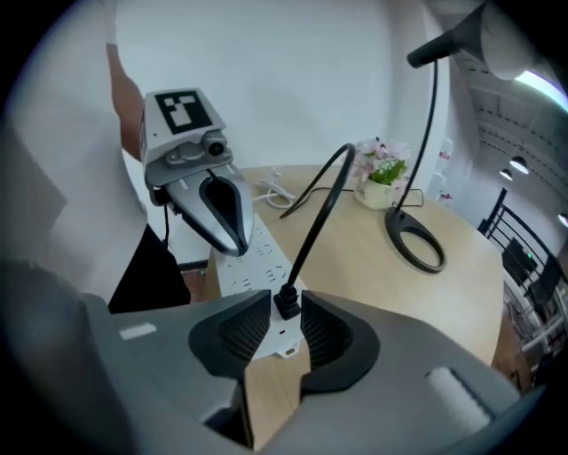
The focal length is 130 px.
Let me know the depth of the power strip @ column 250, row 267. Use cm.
16.1cm.
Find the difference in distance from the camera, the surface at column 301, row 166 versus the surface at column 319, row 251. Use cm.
49.3cm.
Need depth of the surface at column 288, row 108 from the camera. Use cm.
55.9cm.
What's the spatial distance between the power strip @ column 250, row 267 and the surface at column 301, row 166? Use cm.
69.3cm.
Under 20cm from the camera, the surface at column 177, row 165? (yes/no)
Yes.
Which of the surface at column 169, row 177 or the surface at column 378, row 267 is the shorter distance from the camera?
The surface at column 169, row 177.
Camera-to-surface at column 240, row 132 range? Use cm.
57.2cm.
